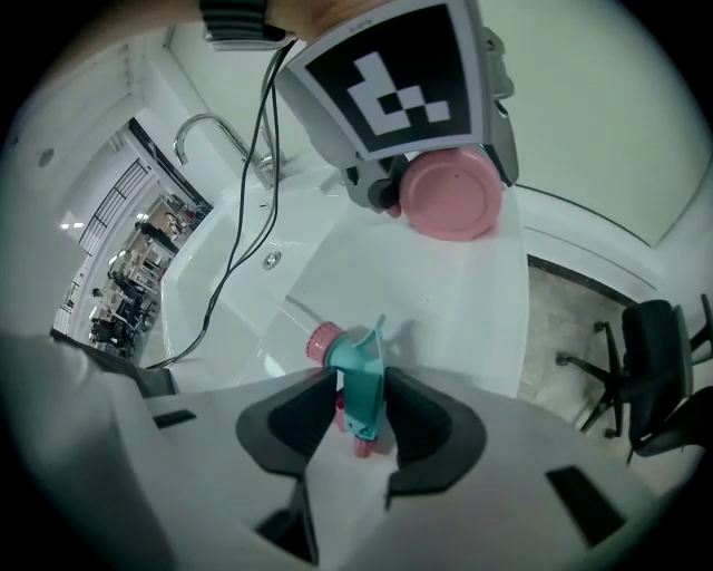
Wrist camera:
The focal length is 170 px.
Input: Give me the range from the camera to the point at x=482, y=183.
Output: 9.9 cm
Input: Compared with the point at x=302, y=234, is the point at x=256, y=214 closer to the camera?
Output: nope
Input: farther from camera: the point at x=233, y=315 or the point at x=472, y=153?
Output: the point at x=233, y=315
Input: how far is the point at x=233, y=315 from the point at x=215, y=321 in real life
Output: 7.7 cm
Input: Find the depth of the point at x=215, y=321.
Output: 40.0 cm
Input: What distance is there between the point at x=292, y=192 and the point at x=302, y=234?
Output: 11.0 cm
Input: Depth to the point at x=292, y=192, please.
Output: 36.6 cm
